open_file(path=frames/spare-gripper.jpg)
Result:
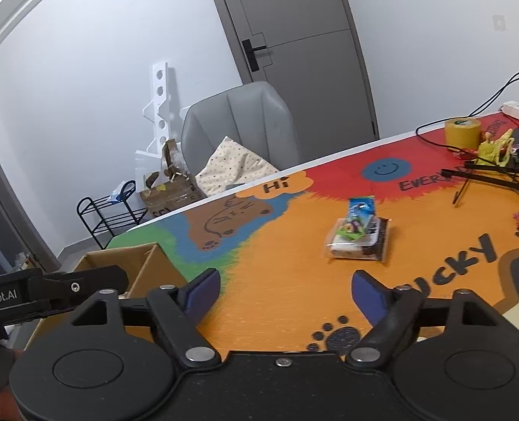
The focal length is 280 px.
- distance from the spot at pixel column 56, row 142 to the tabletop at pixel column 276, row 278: 2.5 m
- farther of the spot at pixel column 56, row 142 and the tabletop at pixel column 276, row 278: the spot at pixel column 56, row 142
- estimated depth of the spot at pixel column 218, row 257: 0.4 m
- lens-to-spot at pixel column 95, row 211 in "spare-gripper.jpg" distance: 2.3 m
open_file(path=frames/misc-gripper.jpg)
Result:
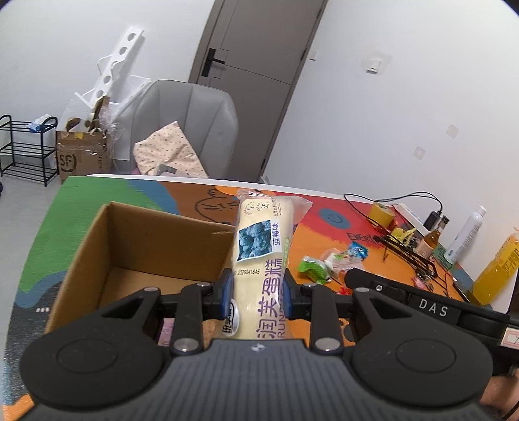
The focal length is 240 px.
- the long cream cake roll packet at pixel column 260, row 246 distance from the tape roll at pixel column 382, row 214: 0.6 m
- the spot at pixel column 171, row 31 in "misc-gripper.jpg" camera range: 1.3 m
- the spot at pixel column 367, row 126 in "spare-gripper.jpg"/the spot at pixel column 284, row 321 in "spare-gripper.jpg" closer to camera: the spot at pixel column 284, row 321 in "spare-gripper.jpg"
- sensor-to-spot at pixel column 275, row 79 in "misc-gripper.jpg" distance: 1.8 m
